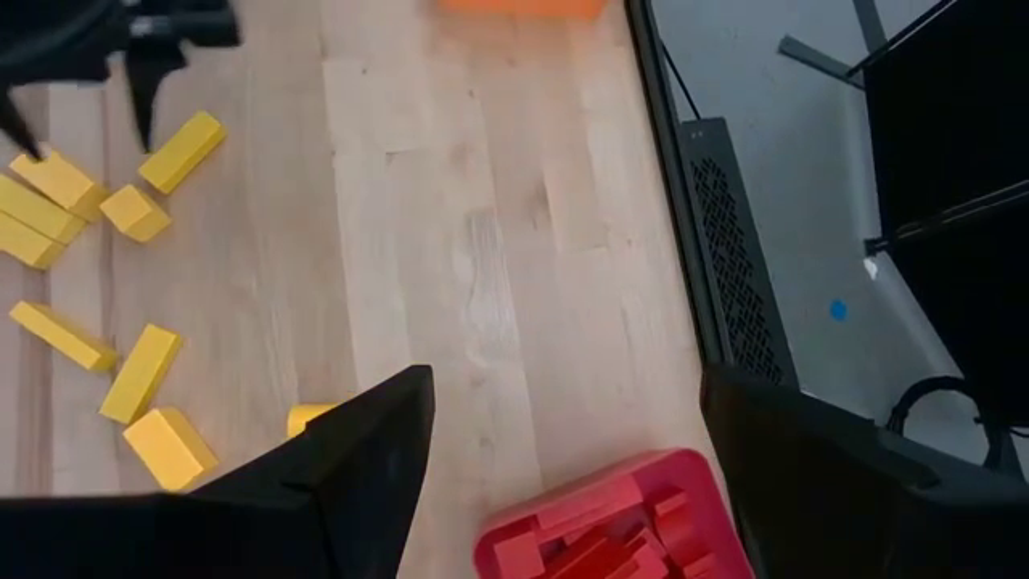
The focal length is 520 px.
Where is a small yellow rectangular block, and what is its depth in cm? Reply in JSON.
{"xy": [148, 362], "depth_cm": 40.5}
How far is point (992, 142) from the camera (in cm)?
112.3
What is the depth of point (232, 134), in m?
0.459
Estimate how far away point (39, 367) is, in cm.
40.9
